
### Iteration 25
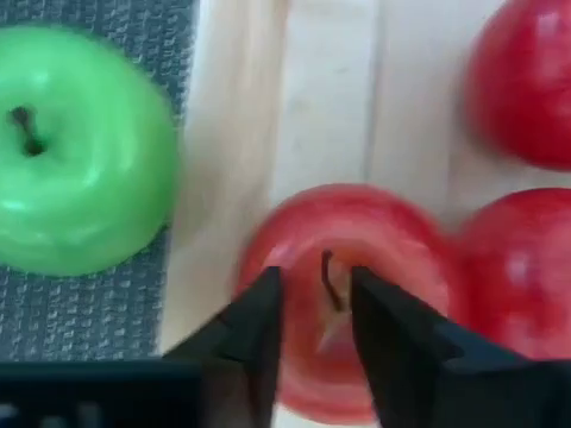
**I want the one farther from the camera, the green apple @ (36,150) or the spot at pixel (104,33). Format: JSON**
{"estimate": "spot at pixel (104,33)"}

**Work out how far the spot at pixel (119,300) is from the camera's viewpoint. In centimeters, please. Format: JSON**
{"estimate_cm": 16.6}

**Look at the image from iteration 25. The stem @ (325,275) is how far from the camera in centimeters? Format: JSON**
{"estimate_cm": 10.9}

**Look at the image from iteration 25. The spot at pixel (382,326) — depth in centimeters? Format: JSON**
{"estimate_cm": 8.0}


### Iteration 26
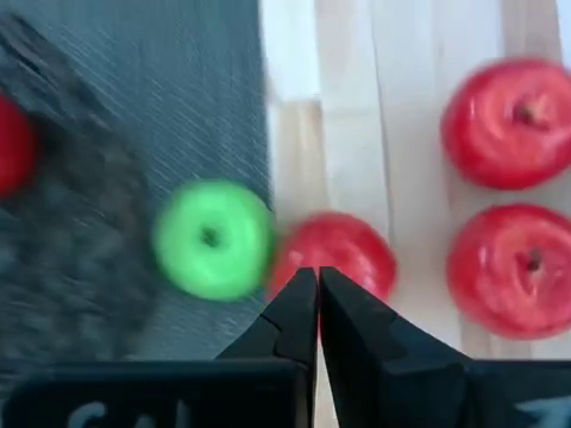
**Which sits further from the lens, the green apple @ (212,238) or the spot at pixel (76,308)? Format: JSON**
{"estimate": "spot at pixel (76,308)"}

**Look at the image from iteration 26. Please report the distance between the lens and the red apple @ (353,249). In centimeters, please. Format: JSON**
{"estimate_cm": 22.3}

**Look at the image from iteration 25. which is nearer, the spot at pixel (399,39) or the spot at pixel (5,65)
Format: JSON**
{"estimate": "spot at pixel (5,65)"}

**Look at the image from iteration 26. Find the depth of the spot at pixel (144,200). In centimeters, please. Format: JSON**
{"estimate_cm": 30.7}

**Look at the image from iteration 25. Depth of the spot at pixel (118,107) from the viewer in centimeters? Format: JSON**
{"estimate_cm": 11.0}

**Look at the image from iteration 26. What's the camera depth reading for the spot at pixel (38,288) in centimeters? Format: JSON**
{"estimate_cm": 30.4}

